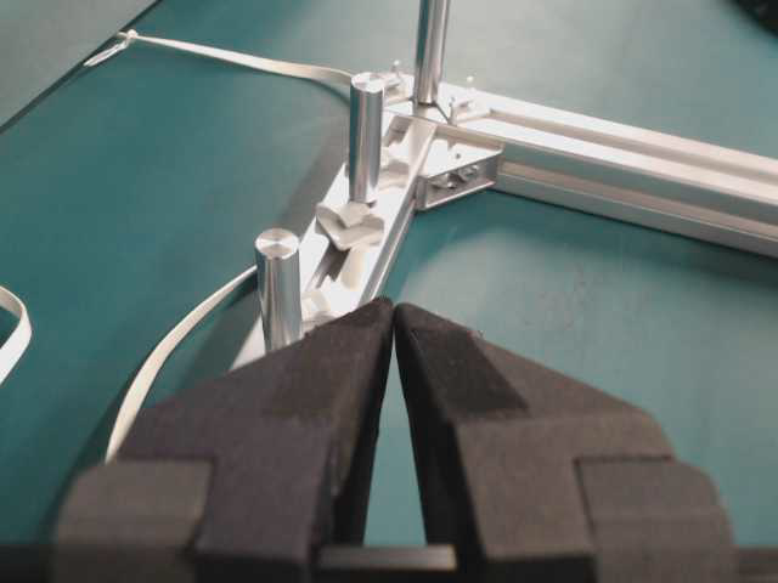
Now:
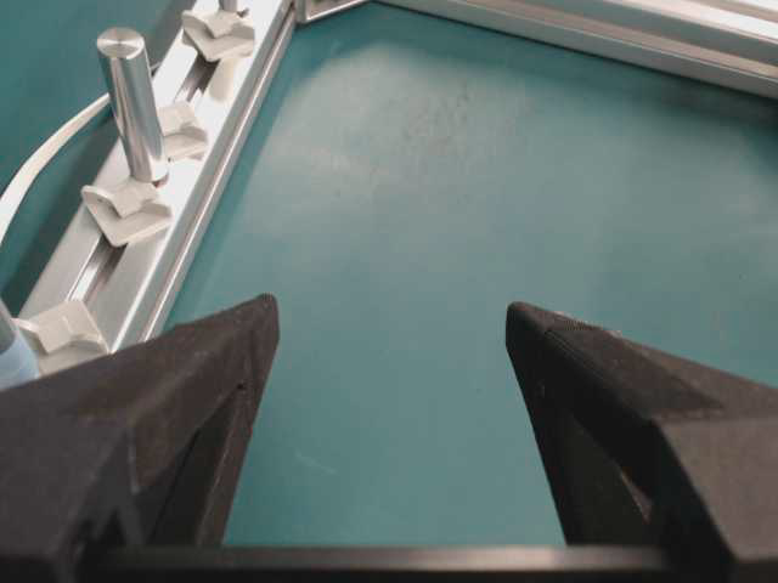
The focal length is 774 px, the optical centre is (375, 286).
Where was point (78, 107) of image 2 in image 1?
[210, 288]
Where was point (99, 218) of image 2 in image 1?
hidden
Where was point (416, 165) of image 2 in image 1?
[536, 350]
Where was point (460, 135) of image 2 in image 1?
[578, 320]
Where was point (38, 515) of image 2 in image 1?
on the gripper
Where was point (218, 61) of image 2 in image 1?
[348, 250]
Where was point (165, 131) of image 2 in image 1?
[303, 318]
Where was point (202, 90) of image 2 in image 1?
[332, 277]
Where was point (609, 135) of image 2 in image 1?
[731, 322]
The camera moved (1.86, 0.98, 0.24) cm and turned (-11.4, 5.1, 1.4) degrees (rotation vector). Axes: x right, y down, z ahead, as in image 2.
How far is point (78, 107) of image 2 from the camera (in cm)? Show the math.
Match in image 1: (210, 288)
Lens distortion: small
Corrected for the turn = (210, 288) rotated by (11.4, -5.1, -1.4) degrees = (130, 135)
Shift in x = 130 - 78 = 52 px
Pixels from centre = 130 - 375 = -245 px
Depth = (focal length * move right - pixels from centre * move ahead) / shift = (774 * 1.86 - (-245) * 0.24) / 52 = (1439.64 - (-58.8)) / 52 = 1498.44 / 52 = 28.8 cm
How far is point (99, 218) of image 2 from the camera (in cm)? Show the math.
Match in image 1: hidden, so can't triangulate
Depth by eye: about 21.9 cm
